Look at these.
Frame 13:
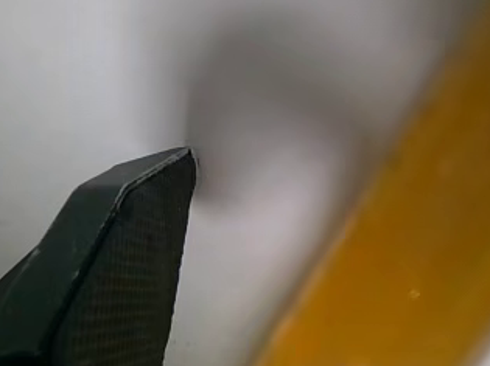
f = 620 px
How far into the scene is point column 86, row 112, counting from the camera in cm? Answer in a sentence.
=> The depth of point column 86, row 112 is 11.0 cm.
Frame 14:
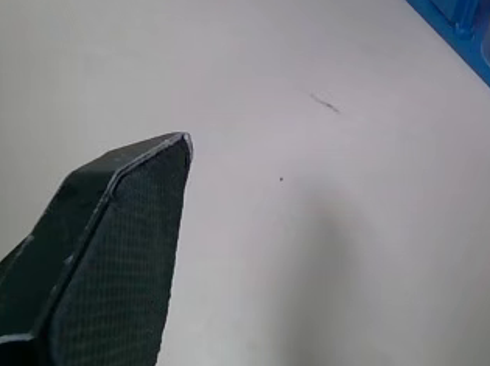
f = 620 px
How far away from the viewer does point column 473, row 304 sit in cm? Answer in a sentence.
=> Along the camera's viewing axis, point column 473, row 304 is 15.5 cm out.
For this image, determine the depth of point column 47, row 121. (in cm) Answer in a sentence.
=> Point column 47, row 121 is at a depth of 19.0 cm.
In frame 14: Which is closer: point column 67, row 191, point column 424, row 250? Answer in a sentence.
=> Between point column 67, row 191 and point column 424, row 250, the lens is nearest to point column 67, row 191.
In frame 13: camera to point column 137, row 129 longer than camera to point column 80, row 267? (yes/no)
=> yes
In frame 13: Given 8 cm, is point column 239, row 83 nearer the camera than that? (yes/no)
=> no
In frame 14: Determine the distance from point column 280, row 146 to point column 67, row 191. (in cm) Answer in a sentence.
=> A string stretched from point column 280, row 146 to point column 67, row 191 would measure 11.4 cm.
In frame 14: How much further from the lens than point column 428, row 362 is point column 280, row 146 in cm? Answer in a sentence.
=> With point column 428, row 362 set to zero depth, point column 280, row 146 sits at 3.9 cm.
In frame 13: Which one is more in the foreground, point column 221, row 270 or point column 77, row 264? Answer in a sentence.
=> Comparing point column 221, row 270 and point column 77, row 264, the smaller distance from the camera belongs to point column 77, row 264.
